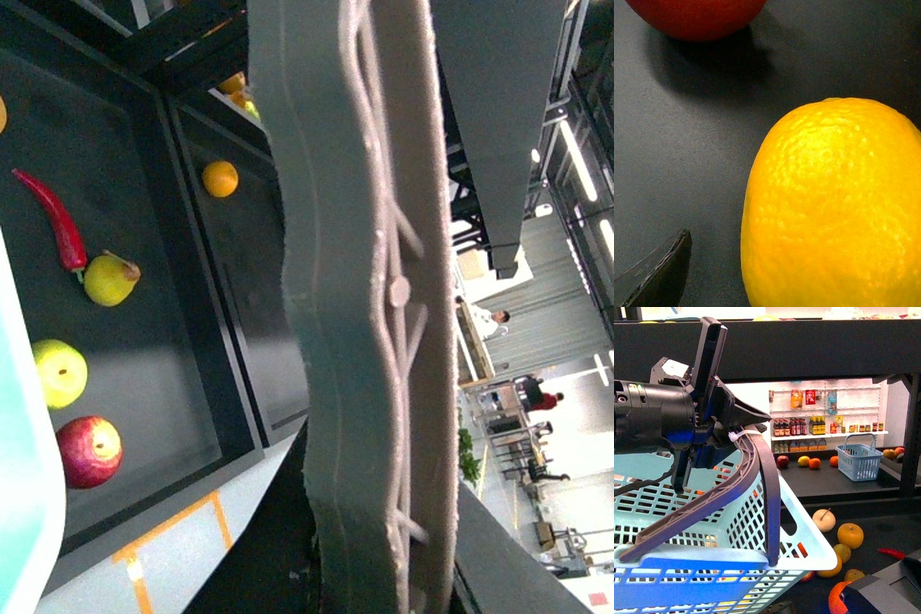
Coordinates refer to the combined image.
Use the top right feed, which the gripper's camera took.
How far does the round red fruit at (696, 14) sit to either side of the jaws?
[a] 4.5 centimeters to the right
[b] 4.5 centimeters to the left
[b]
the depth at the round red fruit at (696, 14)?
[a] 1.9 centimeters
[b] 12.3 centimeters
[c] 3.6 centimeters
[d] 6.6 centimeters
[b]
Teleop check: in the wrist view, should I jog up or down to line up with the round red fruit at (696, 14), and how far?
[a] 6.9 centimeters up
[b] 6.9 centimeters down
[a]
